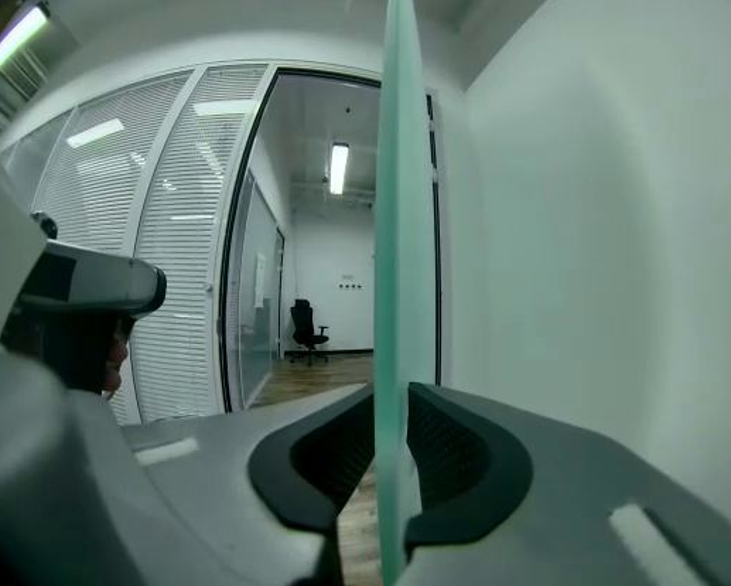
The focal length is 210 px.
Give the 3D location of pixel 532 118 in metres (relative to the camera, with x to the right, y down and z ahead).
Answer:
(0.575, -0.636, 0.482)

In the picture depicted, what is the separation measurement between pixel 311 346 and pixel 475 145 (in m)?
3.29

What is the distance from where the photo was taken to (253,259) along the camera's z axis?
204.6cm

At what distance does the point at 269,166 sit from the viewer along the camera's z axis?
2098 mm

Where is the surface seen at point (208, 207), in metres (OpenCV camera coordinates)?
(-0.555, -0.286, 0.647)

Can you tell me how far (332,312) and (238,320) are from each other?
7.482 feet

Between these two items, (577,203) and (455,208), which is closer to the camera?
(577,203)

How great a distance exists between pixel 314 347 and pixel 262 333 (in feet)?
4.38

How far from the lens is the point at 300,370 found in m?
2.92

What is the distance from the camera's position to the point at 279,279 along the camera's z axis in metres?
3.51

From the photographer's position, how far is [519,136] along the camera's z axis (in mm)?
560

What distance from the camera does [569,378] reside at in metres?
0.43

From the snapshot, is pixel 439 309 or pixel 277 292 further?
pixel 277 292

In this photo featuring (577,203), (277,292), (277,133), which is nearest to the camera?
(577,203)

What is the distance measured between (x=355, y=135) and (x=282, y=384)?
3.30 m

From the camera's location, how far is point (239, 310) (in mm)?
1669

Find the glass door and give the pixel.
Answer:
(396, 184)

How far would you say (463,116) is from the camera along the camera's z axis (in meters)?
0.83
